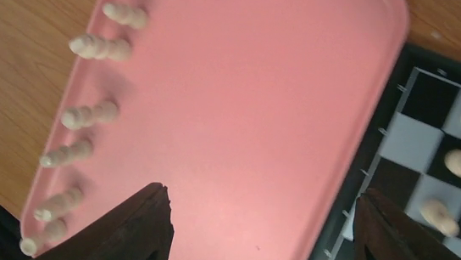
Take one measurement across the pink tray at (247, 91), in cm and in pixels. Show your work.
True span ≈ 22.2 cm
Opposite edges: (76, 61), (350, 161)
Span in the image = √((350 - 76)² + (161 - 61)²) = 292 px
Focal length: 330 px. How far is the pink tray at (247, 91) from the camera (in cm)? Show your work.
Depth = focal length × true span / span in the image = 330 × 22.2 / 292 = 25.1 cm
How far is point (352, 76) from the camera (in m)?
0.24
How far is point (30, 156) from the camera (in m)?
0.28
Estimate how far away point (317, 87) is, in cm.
24.5
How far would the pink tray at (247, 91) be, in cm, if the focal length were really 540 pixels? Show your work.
Depth = focal length × true span / span in the image = 540 × 22.2 / 292 = 41.1 cm
